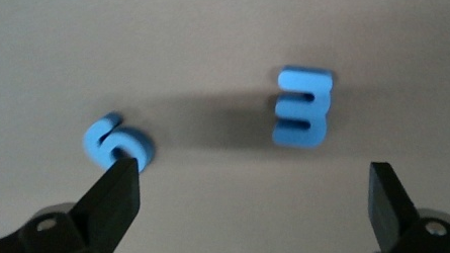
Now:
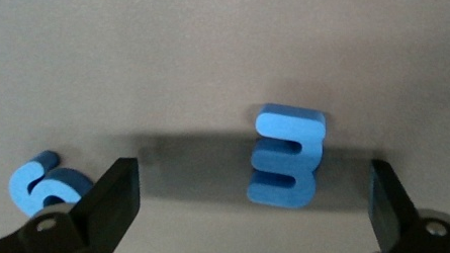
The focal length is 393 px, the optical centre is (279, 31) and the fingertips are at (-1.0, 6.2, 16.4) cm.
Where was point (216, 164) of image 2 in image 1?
[247, 116]
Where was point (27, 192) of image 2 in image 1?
[99, 144]
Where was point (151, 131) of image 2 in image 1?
[194, 92]
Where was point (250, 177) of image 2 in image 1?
[274, 125]
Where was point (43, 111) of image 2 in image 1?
[108, 80]
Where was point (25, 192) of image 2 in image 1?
[97, 145]
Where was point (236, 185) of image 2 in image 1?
[263, 132]
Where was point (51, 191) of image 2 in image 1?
[117, 142]
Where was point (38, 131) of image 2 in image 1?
[105, 96]
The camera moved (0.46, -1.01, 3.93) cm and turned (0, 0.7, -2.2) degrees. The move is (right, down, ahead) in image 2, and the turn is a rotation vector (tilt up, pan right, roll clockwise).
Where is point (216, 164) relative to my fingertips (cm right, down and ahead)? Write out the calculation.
Same point in image 1: (247, 116)
Lens distortion: small
Corrected for the turn = (247, 116) rotated by (0, -0.7, 2.2) degrees = (239, 115)
Parallax in y = 115 - 164 = -49 px
Pixels from centre = 115 - 31 = 84 px
Depth = (focal length · move down - pixels from centre · move ahead) / parallax = (393 · (-1.01) - 84 · 3.93) / (-49) = (-396.93 - 330.12) / (-49) = -727.05 / (-49) = 14.8 cm
Right of the camera = (x - centre x) · depth / focal length = (216 - 279) · 14.8 / 393 = -2.4 cm
Down from the camera = (y - centre y) · depth / focal length = (164 - 31) · 14.8 / 393 = 5.0 cm
From the fingertips = (right, down, depth) - fingertips = (-2.4, 5.0, 14.8) - (-1.0, 6.2, 16.4) = (-1.4, -1.2, -1.6) cm
Between the fingers? maybe
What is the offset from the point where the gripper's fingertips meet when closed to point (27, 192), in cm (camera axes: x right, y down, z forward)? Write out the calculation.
Same point in image 1: (99, 144)
Lens distortion: small
Corrected for the turn = (99, 144) rotated by (0, -0.7, 2.2) degrees = (89, 138)
Parallax in x = 89 - 27 = 62 px
Pixels from centre = 89 - 279 = -190 px
Depth = (focal length · move right - pixels from centre · move ahead) / parallax = (393 · 0.46 - (-190) · 3.93) / 62 = (180.78 - (-746.7)) / 62 = 927.48 / 62 = 15.0 cm
Right of the camera = (x - centre x) · depth / focal length = (27 - 279) · 15.0 / 393 = -9.6 cm
Down from the camera = (y - centre y) · depth / focal length = (192 - 31) · 15.0 / 393 = 6.1 cm
From the fingertips = (right, down, depth) - fingertips = (-9.6, 6.1, 15.0) - (-1.0, 6.2, 16.4) = (-8.6, -0.1, -1.4) cm
Between the fingers? no
